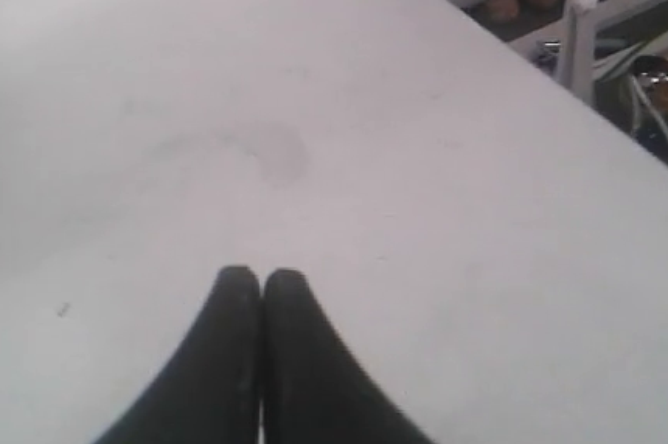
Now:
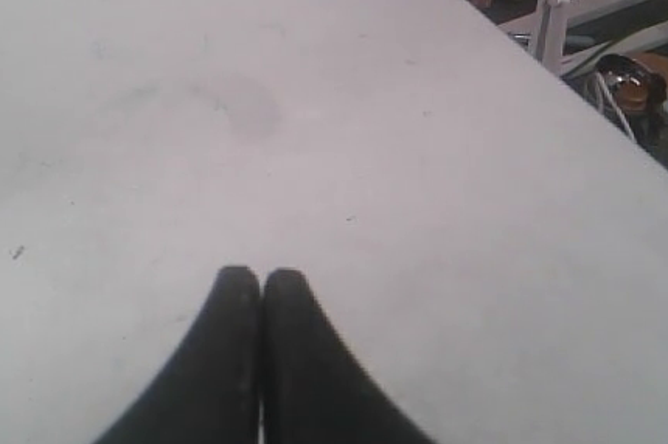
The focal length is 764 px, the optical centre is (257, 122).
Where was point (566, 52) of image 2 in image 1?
[597, 56]
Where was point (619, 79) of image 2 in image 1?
[654, 80]
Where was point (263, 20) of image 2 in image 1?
[284, 66]
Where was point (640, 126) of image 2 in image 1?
out of view
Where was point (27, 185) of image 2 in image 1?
[72, 244]
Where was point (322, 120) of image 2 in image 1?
[346, 161]
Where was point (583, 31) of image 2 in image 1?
[613, 34]
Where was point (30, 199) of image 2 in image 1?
[76, 257]
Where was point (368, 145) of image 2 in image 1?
[392, 183]
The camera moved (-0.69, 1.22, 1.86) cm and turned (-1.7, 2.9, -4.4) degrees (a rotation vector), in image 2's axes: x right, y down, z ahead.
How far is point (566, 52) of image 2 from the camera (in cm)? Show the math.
Same point in image 1: (597, 56)
Lens distortion: small
With the camera's turn undone = (597, 56) rotated by (1.7, -2.9, 4.4) degrees = (557, 59)
Shift in x = 557 − 566 = -9 px, too small to triangulate
Depth ≈ 151.5 cm
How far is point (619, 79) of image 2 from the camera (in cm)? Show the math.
Same point in image 1: (654, 80)
Lens distortion: small
With the camera's turn undone = (654, 80) rotated by (1.7, -2.9, 4.4) degrees = (610, 87)
Shift in x = 610 − 619 = -9 px, too small to triangulate
Depth ≈ 130.2 cm
